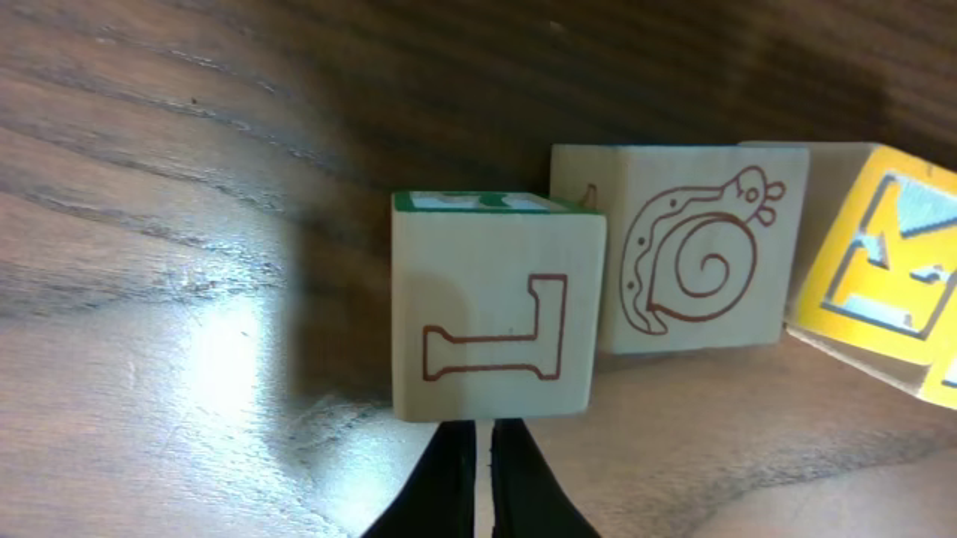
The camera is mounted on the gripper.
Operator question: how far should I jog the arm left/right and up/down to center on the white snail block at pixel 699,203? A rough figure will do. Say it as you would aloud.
right by three centimetres, up by five centimetres
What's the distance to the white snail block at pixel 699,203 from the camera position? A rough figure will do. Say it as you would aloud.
seven centimetres
